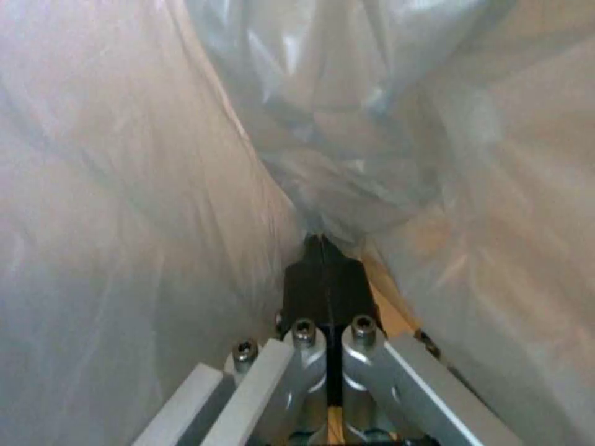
The actual distance between the spot at (x=107, y=223) and the spot at (x=79, y=310) is close to 24 mm.
The spot at (x=107, y=223) sits 106 mm from the camera.
Along the camera's viewing axis, the spot at (x=79, y=310) is 103 mm out.
